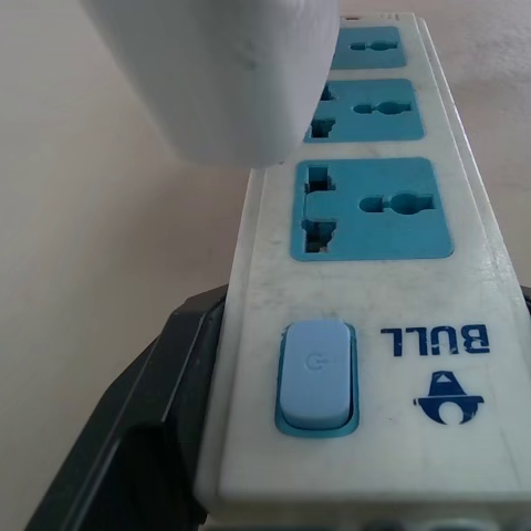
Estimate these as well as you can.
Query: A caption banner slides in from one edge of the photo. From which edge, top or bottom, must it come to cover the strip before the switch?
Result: Top
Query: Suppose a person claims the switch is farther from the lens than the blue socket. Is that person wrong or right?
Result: Wrong
